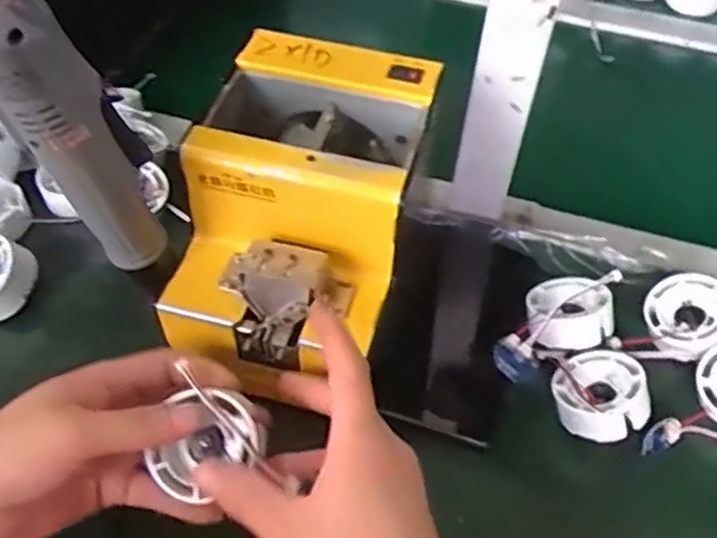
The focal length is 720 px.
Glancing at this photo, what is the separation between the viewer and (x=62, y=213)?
1.828ft

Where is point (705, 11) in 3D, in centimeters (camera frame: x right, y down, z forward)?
(38.3, -28.4, 79.2)

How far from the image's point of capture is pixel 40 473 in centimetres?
32.3

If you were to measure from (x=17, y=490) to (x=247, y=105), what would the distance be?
0.258 metres

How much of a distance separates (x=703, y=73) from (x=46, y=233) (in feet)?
2.397

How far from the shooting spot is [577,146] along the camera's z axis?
3.003 ft

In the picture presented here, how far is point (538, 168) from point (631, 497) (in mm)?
555

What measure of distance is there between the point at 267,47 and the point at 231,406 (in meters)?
0.222

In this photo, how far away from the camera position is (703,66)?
2.738ft

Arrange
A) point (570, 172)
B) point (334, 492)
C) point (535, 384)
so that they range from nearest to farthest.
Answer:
point (334, 492), point (535, 384), point (570, 172)

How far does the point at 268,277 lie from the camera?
39.3 centimetres

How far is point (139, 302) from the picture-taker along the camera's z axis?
502 mm

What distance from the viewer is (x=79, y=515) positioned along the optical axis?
0.371 m

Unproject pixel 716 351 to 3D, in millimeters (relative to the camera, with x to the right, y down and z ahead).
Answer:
(226, 52, 452)

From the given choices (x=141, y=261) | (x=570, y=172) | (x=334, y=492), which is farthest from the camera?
(x=570, y=172)

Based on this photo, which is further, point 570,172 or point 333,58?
point 570,172

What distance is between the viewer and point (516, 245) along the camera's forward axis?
52.6cm

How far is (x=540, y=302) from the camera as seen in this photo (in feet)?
1.591

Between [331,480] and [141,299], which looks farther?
[141,299]

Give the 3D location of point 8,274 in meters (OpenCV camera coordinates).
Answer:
(-0.229, 0.003, 0.476)

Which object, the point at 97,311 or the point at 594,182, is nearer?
the point at 97,311

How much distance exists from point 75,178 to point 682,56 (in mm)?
740

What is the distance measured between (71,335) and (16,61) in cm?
26.7
